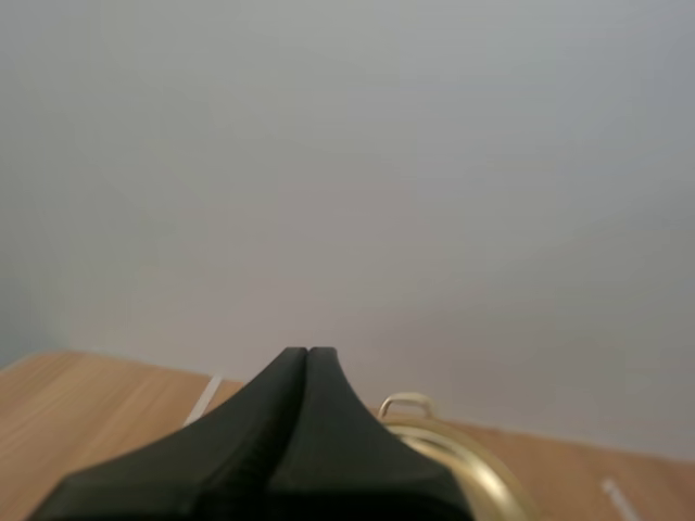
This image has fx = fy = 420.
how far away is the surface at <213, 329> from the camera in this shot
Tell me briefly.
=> In camera coordinates, the surface at <213, 329> has a depth of 19.3 inches.
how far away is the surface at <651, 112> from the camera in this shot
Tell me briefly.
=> In camera coordinates, the surface at <651, 112> has a depth of 14.9 inches.
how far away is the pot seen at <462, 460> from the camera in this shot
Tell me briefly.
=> In camera coordinates, the pot seen at <462, 460> has a depth of 13.8 inches.
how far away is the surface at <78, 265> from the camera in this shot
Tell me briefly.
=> In camera coordinates, the surface at <78, 265> has a depth of 18.6 inches.
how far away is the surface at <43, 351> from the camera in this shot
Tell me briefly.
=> In camera coordinates, the surface at <43, 351> has a depth of 19.5 inches.
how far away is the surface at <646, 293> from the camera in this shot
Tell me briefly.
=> In camera coordinates, the surface at <646, 293> has a depth of 17.3 inches.
